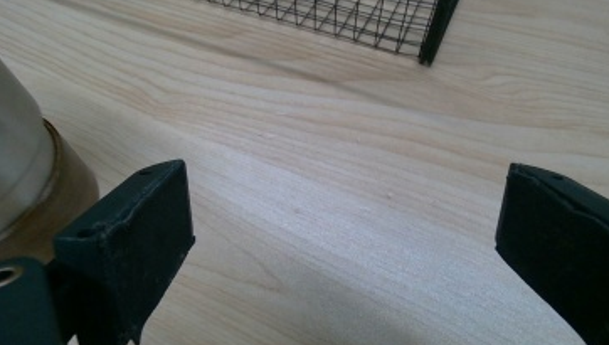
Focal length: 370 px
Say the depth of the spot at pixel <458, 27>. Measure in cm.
22.8 centimetres

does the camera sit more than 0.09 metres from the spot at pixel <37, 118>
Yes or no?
yes

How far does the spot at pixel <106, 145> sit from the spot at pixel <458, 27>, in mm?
216 millimetres

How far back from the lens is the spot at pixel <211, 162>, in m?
0.174 metres

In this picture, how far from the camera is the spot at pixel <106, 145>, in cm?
18.2 centimetres

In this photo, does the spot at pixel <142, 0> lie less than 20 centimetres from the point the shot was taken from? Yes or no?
no

